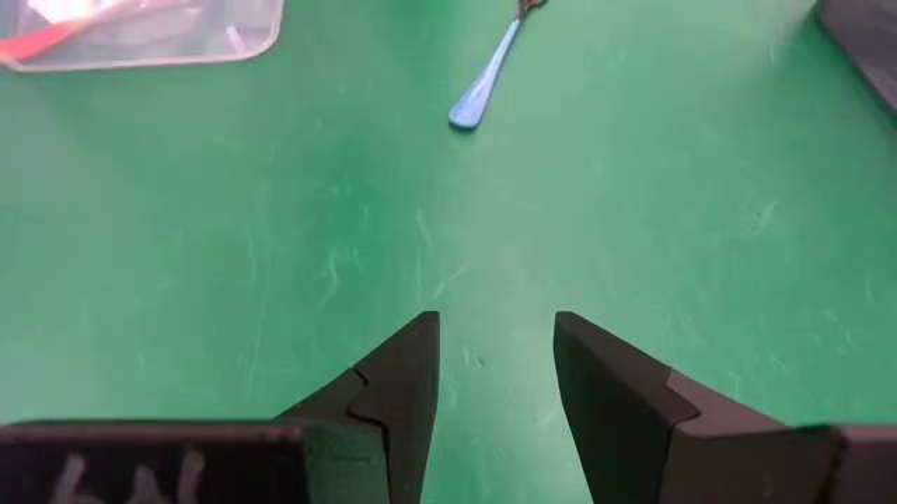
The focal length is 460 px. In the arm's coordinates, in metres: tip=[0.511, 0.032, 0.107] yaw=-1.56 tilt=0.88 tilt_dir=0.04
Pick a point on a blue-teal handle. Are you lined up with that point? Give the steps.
Blue-teal handle: pixel (466, 114)
Going straight down, the gripper lands at: (491, 412)
Offset right in the image ≈ -0.008 m
Offset up in the image ≈ 0.165 m
Image right, in the arm's axes = (cos(yaw), sin(yaw)) = (cos(-1.56), sin(-1.56)) = (0.011, -1.000)
Image up, in the arm's axes = (-sin(yaw), cos(yaw)) = (1.000, 0.011)
Move = offset right × image right + offset up × image up = -0.008 × (0.011, -1.000) + 0.165 × (1.000, 0.011) = (0.165, 0.010) m
Goal = tip + move = (0.511, 0.032) + (0.165, 0.010) = (0.676, 0.042) m
Length of the move = √(0.165² + 0.010²) = 0.165 m
Lined up (within 0.02 m)? 0.165 ≥ 0.02, so no
